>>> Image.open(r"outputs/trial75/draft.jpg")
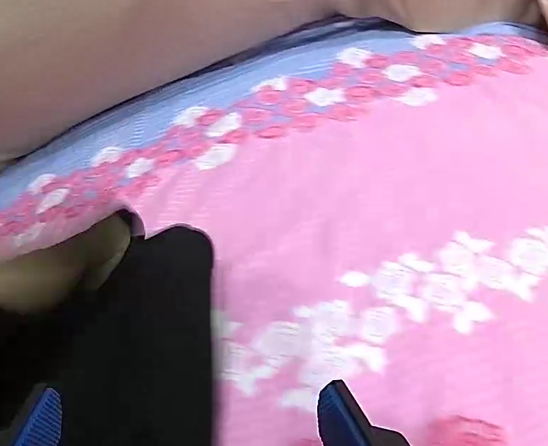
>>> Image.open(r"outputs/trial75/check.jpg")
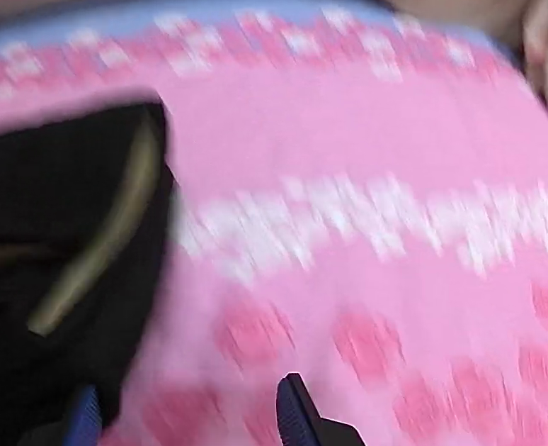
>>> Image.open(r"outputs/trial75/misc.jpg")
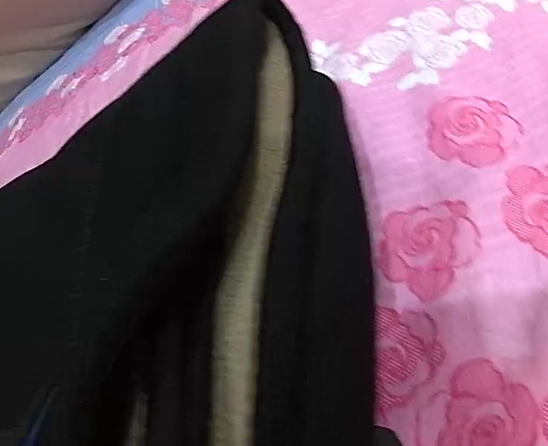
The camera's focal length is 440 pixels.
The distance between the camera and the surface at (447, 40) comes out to 17.8 cm.
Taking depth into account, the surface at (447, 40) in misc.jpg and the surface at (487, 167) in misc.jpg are 7.9 cm apart.
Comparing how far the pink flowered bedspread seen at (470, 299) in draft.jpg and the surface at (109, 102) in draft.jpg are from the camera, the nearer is the pink flowered bedspread seen at (470, 299) in draft.jpg.
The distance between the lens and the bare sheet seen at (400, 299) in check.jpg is 23.3 cm.
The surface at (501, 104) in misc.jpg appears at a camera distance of 14.5 cm.
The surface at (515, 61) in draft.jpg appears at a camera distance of 39.2 cm.
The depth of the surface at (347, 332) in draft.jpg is 20.1 cm.
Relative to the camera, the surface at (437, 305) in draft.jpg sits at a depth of 20.0 cm.
